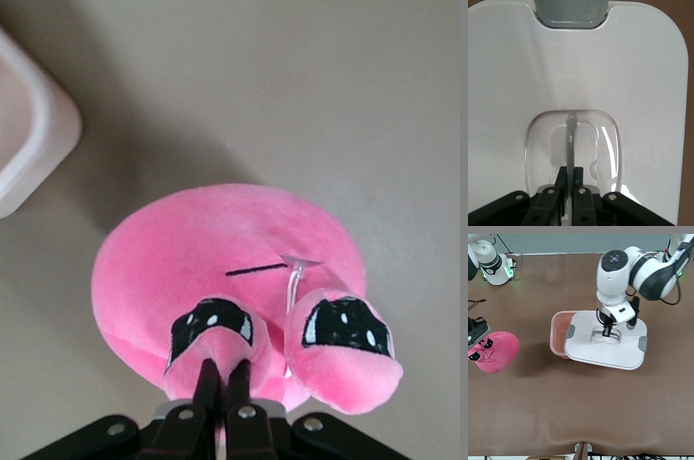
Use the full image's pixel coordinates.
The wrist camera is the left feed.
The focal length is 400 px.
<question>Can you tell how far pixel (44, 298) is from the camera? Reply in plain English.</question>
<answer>The z-distance from the camera to pixel (44, 298) is 55.4 centimeters.</answer>
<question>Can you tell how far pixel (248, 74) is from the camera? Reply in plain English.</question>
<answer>The z-distance from the camera to pixel (248, 74) is 49.1 centimeters.</answer>
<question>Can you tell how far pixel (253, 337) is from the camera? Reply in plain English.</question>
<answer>The z-distance from the camera to pixel (253, 337) is 16.0 centimeters.</answer>
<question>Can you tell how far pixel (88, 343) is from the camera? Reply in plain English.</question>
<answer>The z-distance from the camera to pixel (88, 343) is 56.1 centimeters.</answer>
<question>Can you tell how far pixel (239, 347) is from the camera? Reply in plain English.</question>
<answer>The z-distance from the camera to pixel (239, 347) is 15.4 centimeters.</answer>
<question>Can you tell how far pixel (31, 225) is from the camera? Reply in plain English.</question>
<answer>The z-distance from the camera to pixel (31, 225) is 53.9 centimeters.</answer>
